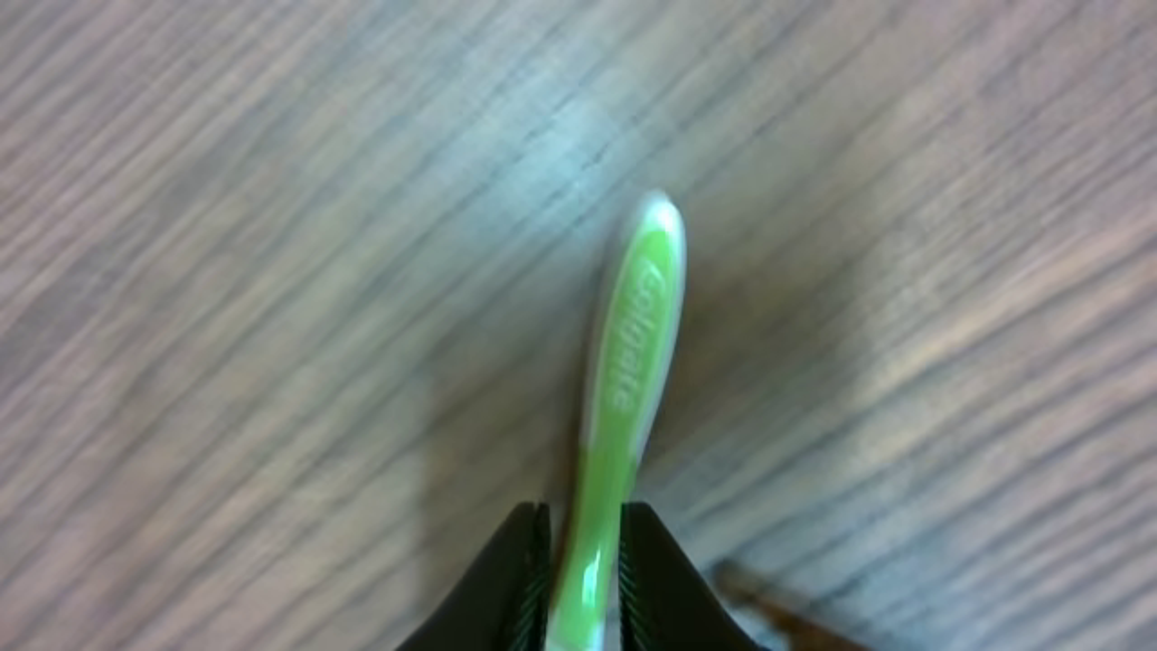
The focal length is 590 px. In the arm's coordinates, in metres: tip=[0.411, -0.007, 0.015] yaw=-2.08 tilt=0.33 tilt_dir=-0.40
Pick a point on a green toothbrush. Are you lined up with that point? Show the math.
Green toothbrush: pixel (637, 322)
Going straight down, the gripper lands at: (577, 487)
Gap right in the image ~ 0.011 m
Gap up in the image ~ 0.034 m
Image right, in the arm's axes = (cos(yaw), sin(yaw)) = (cos(-2.08), sin(-2.08)) = (-0.487, -0.873)
Image up, in the arm's axes = (-sin(yaw), cos(yaw)) = (0.873, -0.487)
Move = gap right * image right + gap up * image up = 0.011 * (-0.487, -0.873) + 0.034 * (0.873, -0.487) = (0.024, -0.026) m
Target = tip + move = (0.411, -0.007) + (0.024, -0.026) = (0.435, -0.033) m
Length of the move = sqrt(0.024**2 + (-0.026)**2) = 0.035 m
Lined up (within 0.02 m)? 0.035 >= 0.02, so no
